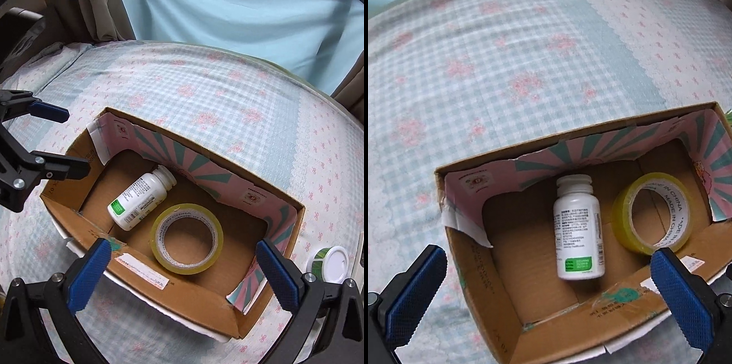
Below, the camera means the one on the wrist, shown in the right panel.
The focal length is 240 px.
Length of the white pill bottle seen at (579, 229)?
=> 10.7 cm
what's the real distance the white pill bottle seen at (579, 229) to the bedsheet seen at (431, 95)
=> 26.7 cm
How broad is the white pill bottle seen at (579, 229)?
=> 4.7 cm
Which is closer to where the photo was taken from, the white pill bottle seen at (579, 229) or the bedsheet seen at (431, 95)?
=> the white pill bottle
